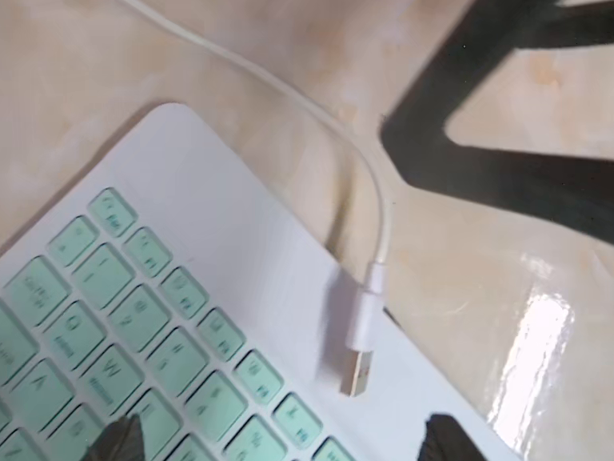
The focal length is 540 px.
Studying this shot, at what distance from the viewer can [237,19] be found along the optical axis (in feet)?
0.611

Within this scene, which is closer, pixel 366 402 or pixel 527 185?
pixel 527 185

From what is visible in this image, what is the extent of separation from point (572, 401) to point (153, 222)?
0.479 ft

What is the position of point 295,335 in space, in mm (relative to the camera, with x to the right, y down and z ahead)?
(-4, 29, 174)

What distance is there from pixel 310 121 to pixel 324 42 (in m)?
0.029

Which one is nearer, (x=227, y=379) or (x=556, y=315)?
(x=227, y=379)

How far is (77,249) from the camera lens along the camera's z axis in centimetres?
16.8

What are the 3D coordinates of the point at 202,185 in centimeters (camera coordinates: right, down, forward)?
(-3.5, -1.5, 17.4)

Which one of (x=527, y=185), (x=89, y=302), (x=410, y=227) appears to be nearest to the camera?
(x=527, y=185)

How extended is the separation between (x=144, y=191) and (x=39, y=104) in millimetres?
49

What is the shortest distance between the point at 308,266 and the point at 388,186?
0.039 m

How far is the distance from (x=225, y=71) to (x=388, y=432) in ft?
0.400

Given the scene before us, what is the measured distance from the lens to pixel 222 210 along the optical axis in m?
0.175

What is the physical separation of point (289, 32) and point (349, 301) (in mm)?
91

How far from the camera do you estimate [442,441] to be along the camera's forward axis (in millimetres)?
93

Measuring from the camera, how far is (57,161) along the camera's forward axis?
176 millimetres

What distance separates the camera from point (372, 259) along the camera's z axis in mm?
184

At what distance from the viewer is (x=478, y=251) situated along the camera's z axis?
0.190 m

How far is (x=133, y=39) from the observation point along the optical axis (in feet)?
0.596

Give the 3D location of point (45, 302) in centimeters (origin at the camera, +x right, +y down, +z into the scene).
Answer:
(-8.1, 2.0, 16.5)

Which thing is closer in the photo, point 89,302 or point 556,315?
point 89,302

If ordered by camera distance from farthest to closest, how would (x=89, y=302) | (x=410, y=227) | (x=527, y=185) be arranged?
1. (x=410, y=227)
2. (x=89, y=302)
3. (x=527, y=185)

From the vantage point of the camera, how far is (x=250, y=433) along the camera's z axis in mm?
169
